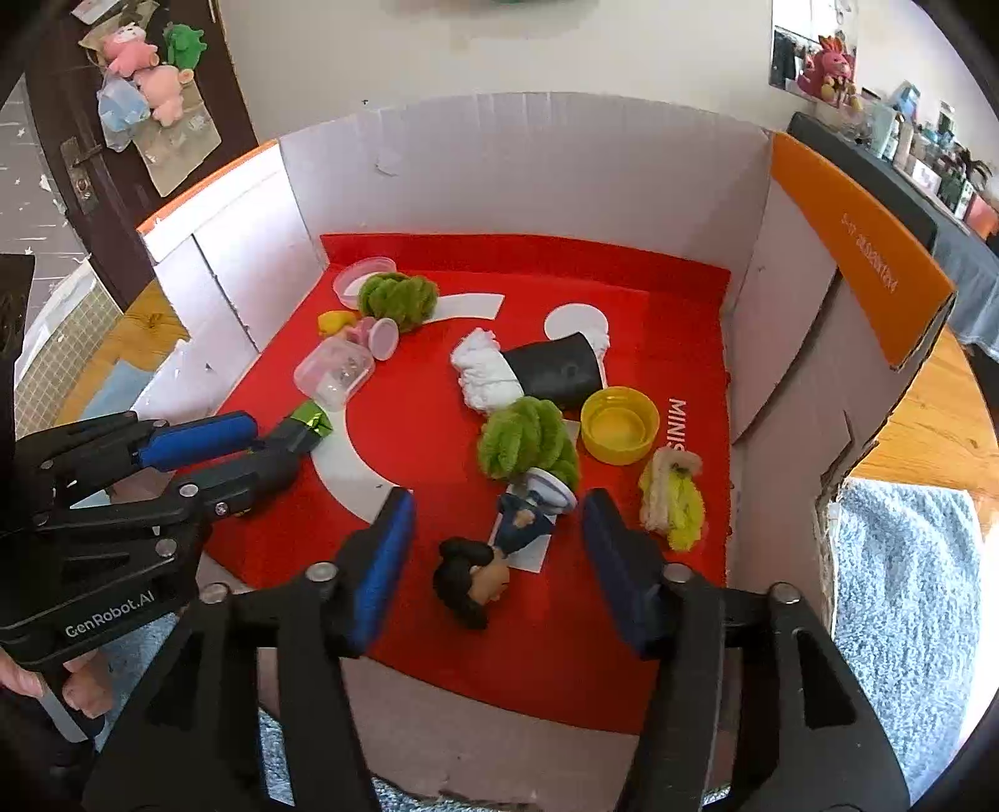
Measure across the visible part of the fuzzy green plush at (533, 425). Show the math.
Real size ≈ 2.5 cm
Endpoints: (527, 469), (537, 398)
Size in pixels = sqrt((537 - 527)^2 + (469 - 398)^2) = 72 px
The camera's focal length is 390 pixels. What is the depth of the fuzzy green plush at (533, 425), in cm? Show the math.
Distance = focal length * real size / size in pixels = 390 * 2.5 / 72 = 13.5 cm
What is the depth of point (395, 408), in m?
0.169
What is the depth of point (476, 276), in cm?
21.9
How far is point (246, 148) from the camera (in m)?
1.016
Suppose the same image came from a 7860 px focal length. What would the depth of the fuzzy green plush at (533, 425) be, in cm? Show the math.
Distance = focal length * real size / size in pixels = 7860 * 2.5 / 72 = 272.9 cm
